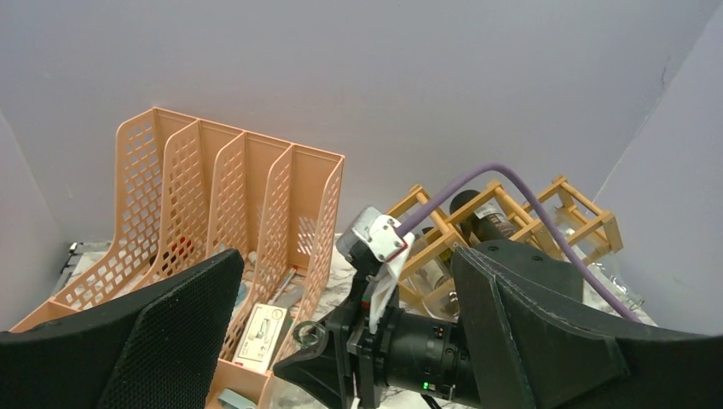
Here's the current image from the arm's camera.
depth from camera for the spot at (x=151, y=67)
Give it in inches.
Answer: approx. 21.8 inches
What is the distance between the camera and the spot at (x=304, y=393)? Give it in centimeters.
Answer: approx. 53.4 centimeters
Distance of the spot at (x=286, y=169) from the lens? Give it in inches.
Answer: approx. 22.1 inches
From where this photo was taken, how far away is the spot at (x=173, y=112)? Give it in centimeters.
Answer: approx. 58.1 centimeters
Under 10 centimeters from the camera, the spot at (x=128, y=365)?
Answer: yes
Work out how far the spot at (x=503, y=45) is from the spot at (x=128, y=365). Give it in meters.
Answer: approx. 0.708 meters
